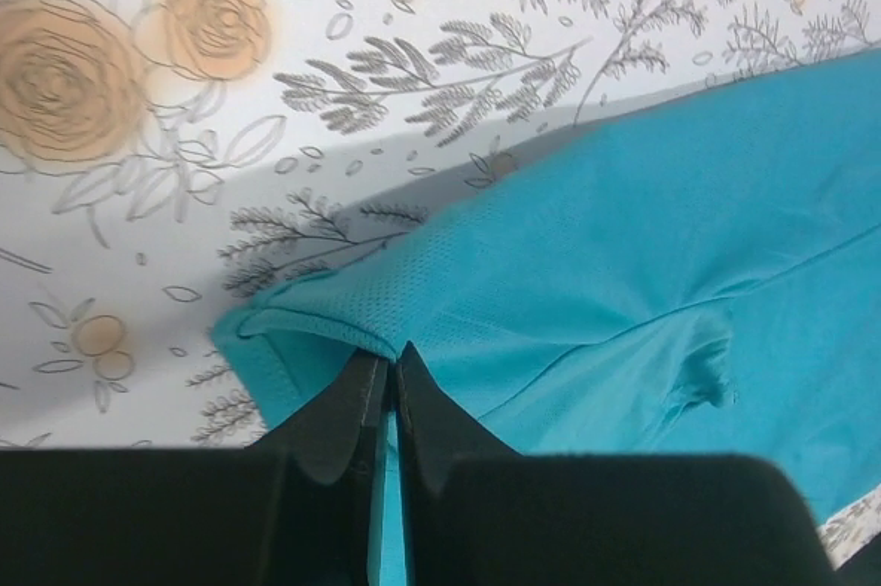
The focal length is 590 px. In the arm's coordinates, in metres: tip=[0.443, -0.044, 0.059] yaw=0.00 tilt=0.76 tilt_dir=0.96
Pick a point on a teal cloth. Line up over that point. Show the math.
Teal cloth: at (664, 287)
Going straight down, the gripper lands at: (324, 302)
Offset right in the image ≈ 0.151 m
Offset up in the image ≈ -0.014 m, ignoring height (the point only appears above the landing spot because of the viewpoint)
Image right, in the arm's axes = (cos(yaw), sin(yaw)) = (cos(0.00), sin(0.00)) = (1.000, 0.000)
Image up, in the arm's axes = (-sin(yaw), cos(yaw)) = (0.000, 1.000)
Move = offset right × image right + offset up × image up = 0.151 × (1.000, 0.000) + (-0.014) × (0.000, 1.000) = (0.151, -0.014) m
Target = tip + move = (0.443, -0.044) + (0.151, -0.014) = (0.594, -0.058) m
Length of the move = √(0.151² + (-0.014)²) = 0.152 m
Lined up already (within 0.02 m)? 0.152 ≥ 0.02, so no
